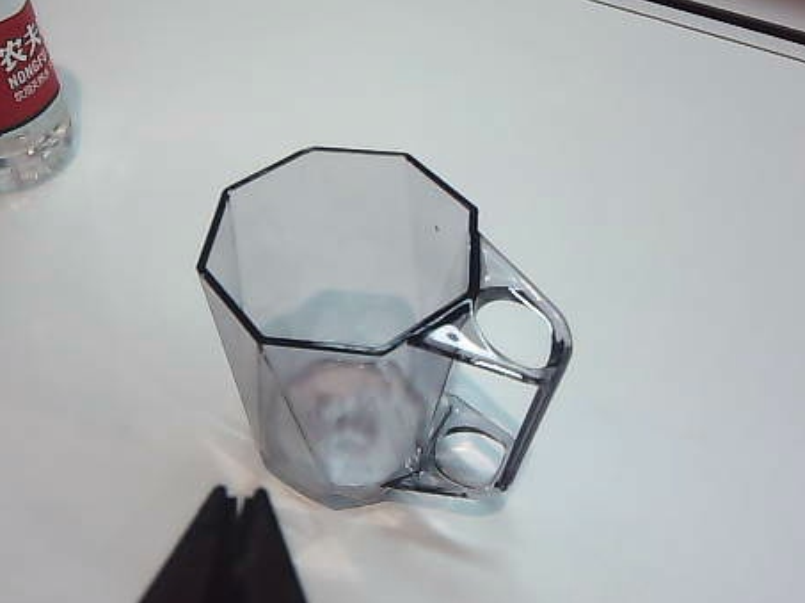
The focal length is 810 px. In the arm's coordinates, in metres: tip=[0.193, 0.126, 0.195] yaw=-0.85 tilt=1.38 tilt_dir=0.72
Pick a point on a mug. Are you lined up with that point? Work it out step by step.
Mug: at (354, 321)
Going straight down, the gripper lands: below the image
Error right in the image: about 0.018 m
Error up in the image: about 0.146 m
Image right, in the arm's axes = (cos(yaw), sin(yaw)) = (cos(-0.85), sin(-0.85)) = (0.660, -0.751)
Image up, in the arm's axes = (-sin(yaw), cos(yaw)) = (0.751, 0.660)
Move = error right * image right + error up * image up = 0.018 * (0.660, -0.751) + 0.146 * (0.751, 0.660) = (0.122, 0.083) m
Target = tip + move = (0.193, 0.126) + (0.122, 0.083) = (0.315, 0.209) m
Length of the move = sqrt(0.122^2 + 0.083^2) = 0.148 m
Lined up (within 0.02 m)? 0.148 >= 0.02, so no
